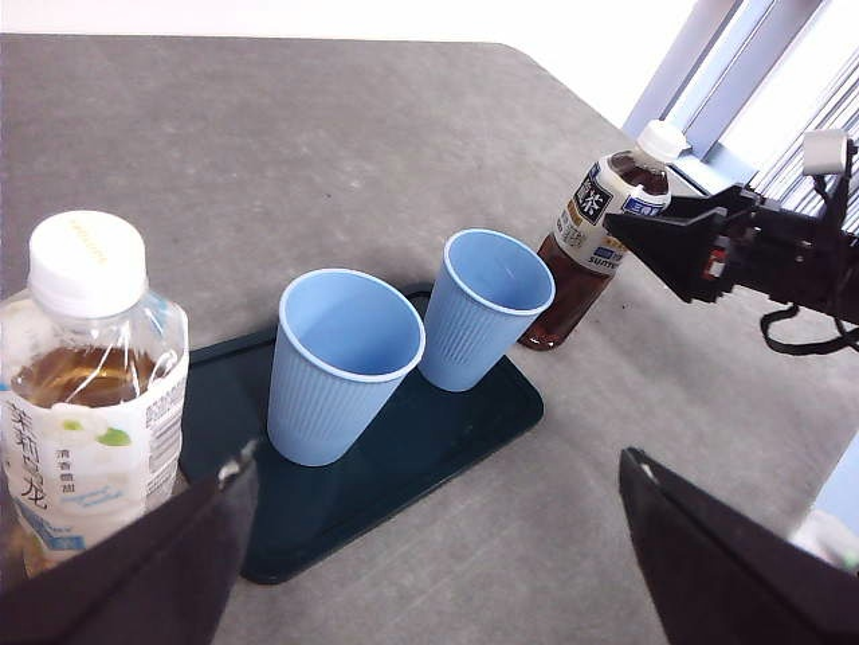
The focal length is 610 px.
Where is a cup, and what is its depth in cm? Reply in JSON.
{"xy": [350, 332], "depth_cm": 38.6}
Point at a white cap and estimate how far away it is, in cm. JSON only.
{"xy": [87, 254], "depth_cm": 17.6}
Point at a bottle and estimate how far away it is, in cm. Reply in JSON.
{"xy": [627, 180], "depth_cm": 43.6}
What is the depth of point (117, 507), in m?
0.23
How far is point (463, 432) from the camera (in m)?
0.46
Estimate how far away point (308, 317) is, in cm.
36.5
